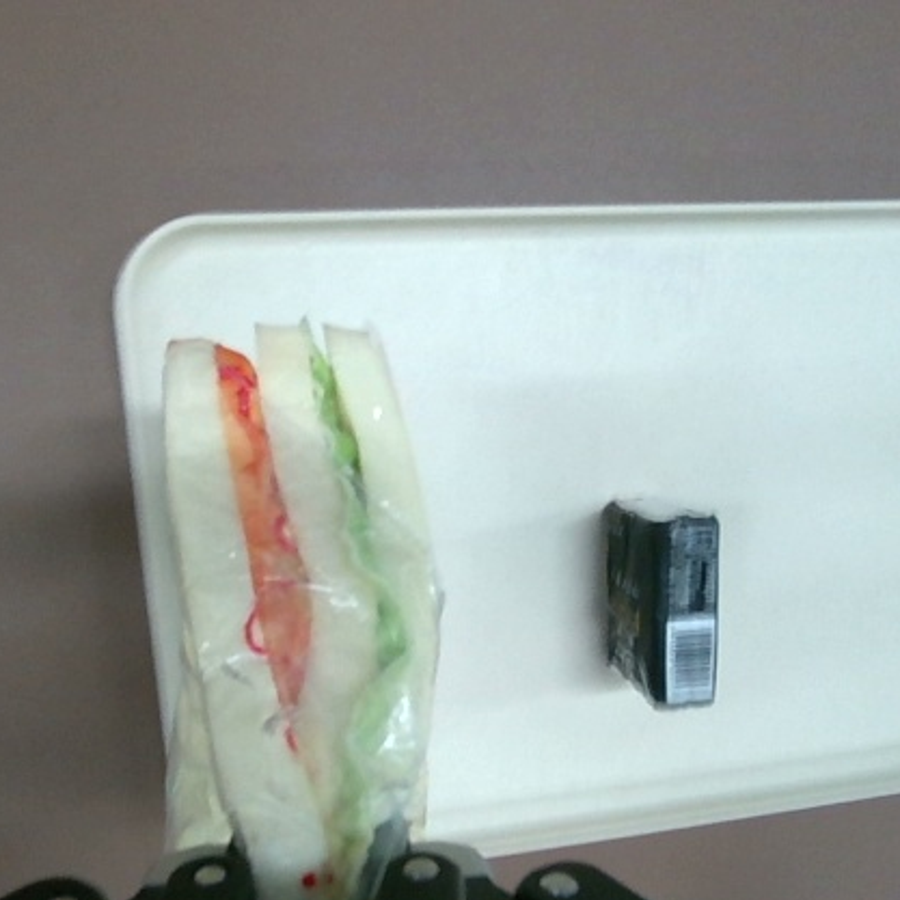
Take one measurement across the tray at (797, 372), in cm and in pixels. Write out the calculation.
True size ≈ 27.4 cm
Opposite edges: (569, 210), (580, 840)
Apparent size = √((580 - 569)² + (840 - 210)²) = 630 px
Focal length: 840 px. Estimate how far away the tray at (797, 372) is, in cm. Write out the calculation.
Distance = focal length × true size / apparent size = 840 × 27.4 / 630 = 36.5 cm
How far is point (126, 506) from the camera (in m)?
0.329
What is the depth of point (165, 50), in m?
0.309
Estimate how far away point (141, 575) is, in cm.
33.4
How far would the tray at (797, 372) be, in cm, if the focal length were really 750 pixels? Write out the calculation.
Distance = focal length × true size / apparent size = 750 × 27.4 / 630 = 32.6 cm
